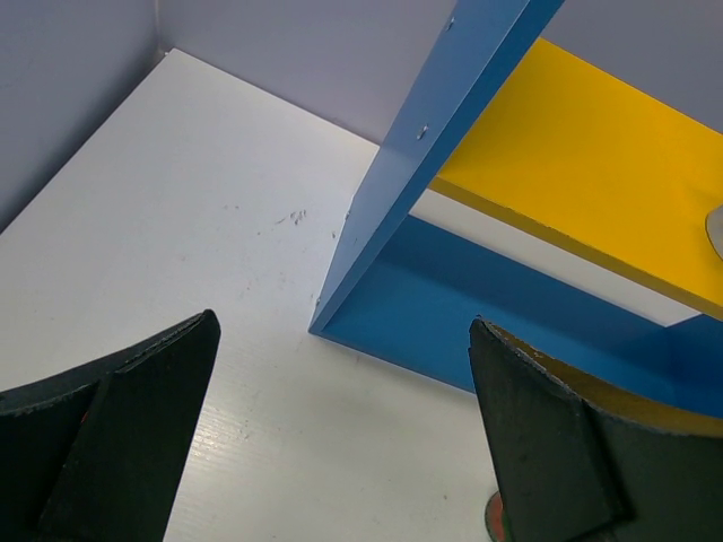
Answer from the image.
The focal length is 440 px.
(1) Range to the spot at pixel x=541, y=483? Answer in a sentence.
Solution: The spot at pixel x=541, y=483 lies at roughly 90mm from the camera.
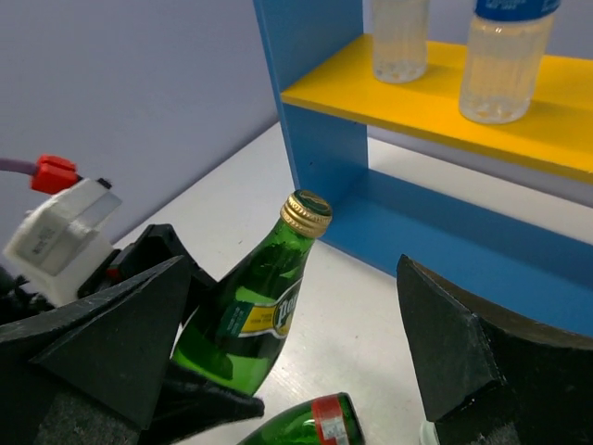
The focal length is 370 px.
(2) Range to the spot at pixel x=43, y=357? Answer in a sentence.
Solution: The spot at pixel x=43, y=357 lies at roughly 69mm from the camera.
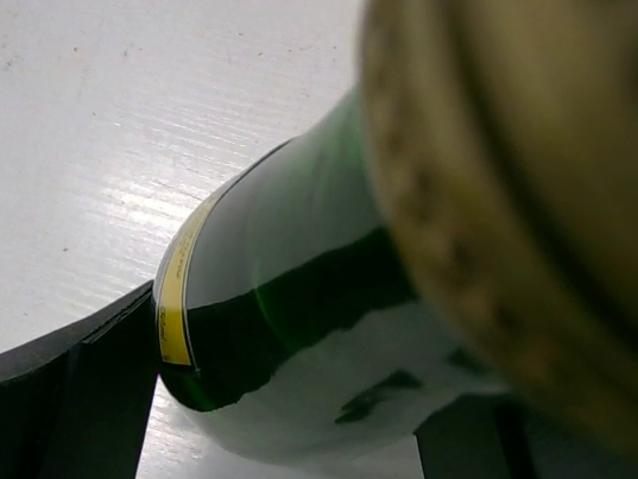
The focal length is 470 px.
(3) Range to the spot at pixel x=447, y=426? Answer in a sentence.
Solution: The spot at pixel x=447, y=426 lies at roughly 101mm from the camera.
